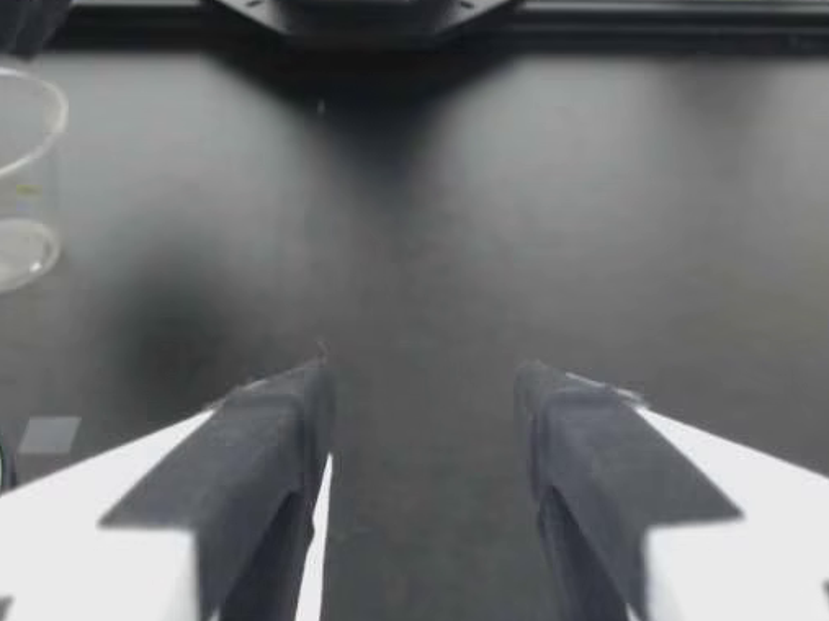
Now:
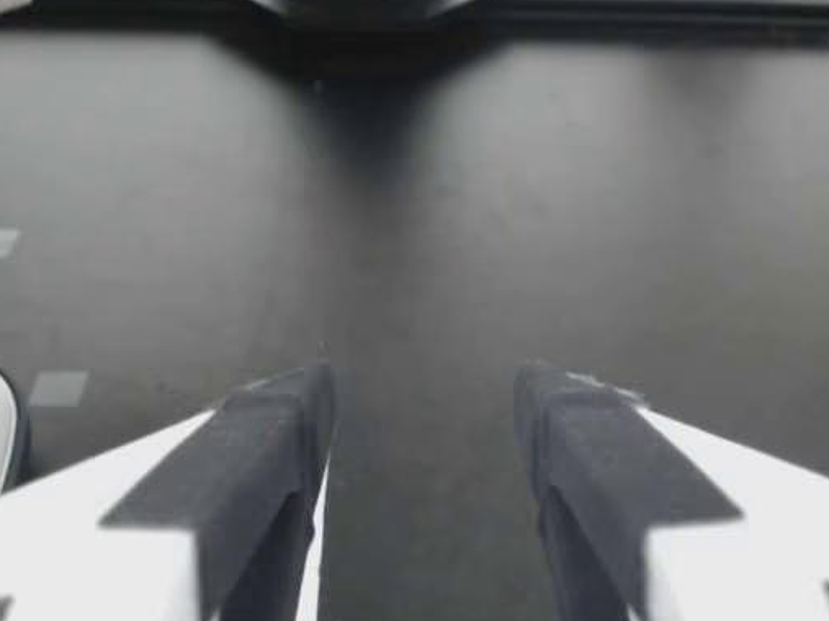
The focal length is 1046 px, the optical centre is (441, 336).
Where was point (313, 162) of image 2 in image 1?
[315, 186]
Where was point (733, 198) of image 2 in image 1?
[752, 218]
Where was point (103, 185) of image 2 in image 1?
[99, 214]
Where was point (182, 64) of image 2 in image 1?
[181, 85]
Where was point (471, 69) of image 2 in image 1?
[479, 85]
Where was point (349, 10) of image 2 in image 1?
[351, 27]
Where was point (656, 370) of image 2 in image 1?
[674, 404]
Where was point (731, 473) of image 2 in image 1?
on the gripper
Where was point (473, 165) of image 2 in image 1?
[481, 187]
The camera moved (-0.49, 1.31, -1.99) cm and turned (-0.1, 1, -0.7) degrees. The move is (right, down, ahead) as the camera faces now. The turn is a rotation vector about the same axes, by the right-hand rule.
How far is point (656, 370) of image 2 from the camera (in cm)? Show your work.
Match in image 1: (674, 404)
Lens distortion: small
With the camera's turn undone = (674, 404) rotated by (0.1, -1, 0.7) degrees = (654, 405)
Shift in y = 405 - 370 = 35 px
Pixels from centre = 405 - 336 = 69 px
Depth = (focal length × move down - pixels from centre × move ahead) / shift = (1046 × 1.31 - 69 × (-1.99)) / 35 = (1370.26 - (-137.31)) / 35 = 1507.57 / 35 = 43.1 cm
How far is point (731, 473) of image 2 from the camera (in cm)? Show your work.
Match in image 1: it moves with the camera, so can't triangulate
Estimated depth ≈ 8.1 cm
